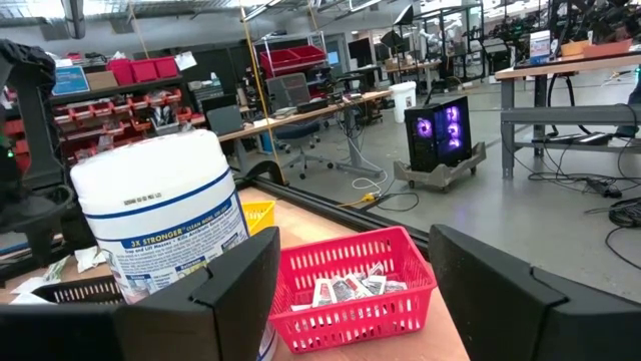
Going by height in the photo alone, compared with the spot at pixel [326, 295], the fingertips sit higher.
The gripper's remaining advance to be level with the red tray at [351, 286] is 7.0 inches.
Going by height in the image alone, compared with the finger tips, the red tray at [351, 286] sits lower.
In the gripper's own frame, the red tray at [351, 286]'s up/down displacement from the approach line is 6.4 inches down.
